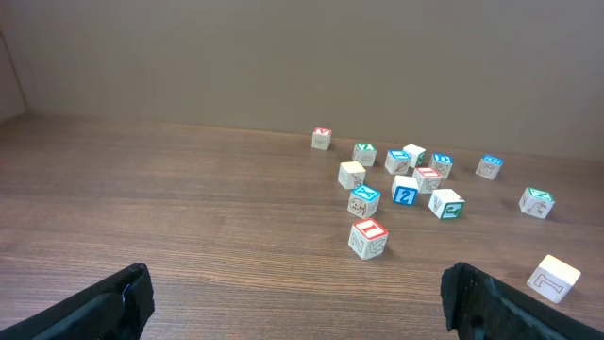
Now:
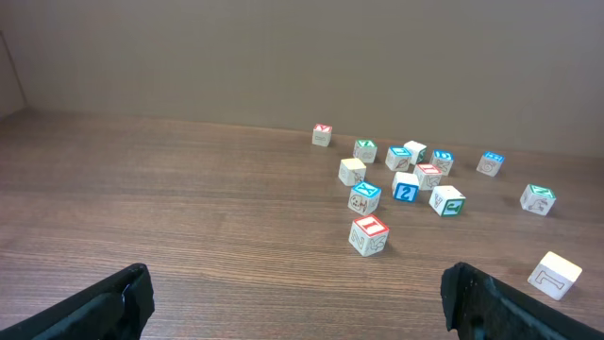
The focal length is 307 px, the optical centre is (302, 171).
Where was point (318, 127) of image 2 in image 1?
[318, 130]
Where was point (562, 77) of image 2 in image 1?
[560, 81]
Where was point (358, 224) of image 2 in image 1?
[357, 227]
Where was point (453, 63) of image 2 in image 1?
[452, 67]
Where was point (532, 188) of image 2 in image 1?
[531, 191]
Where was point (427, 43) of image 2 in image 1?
[426, 48]
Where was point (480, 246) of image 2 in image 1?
[479, 249]
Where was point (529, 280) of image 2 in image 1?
[528, 283]
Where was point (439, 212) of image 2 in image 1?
[438, 216]
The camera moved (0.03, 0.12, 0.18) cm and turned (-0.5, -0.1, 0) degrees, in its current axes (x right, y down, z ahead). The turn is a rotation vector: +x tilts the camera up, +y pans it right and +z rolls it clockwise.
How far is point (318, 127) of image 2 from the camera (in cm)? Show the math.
In image 1: (318, 130)
Lens distortion: small
Corrected for the turn = (318, 130) rotated by (0.5, 0.1, 0) degrees = (319, 127)
Parallax in x = 319 - 318 = 1 px, too small to triangulate
Depth: about 56.8 cm
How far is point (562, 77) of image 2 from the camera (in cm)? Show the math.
In image 1: (560, 81)
Lens distortion: small
Corrected for the turn = (560, 81) rotated by (0.5, 0.1, 0) degrees = (562, 78)
Parallax in y = 78 - 77 = 1 px, too small to triangulate
Depth: about 56.6 cm
